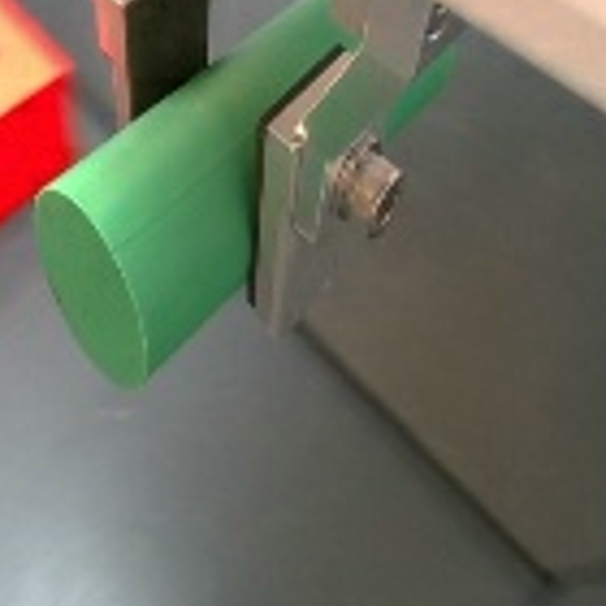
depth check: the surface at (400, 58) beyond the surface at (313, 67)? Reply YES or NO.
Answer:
NO
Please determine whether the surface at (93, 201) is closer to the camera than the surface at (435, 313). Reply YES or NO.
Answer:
YES
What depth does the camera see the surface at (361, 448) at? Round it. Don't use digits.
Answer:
thirty-one centimetres
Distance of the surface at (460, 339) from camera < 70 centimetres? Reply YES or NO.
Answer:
YES
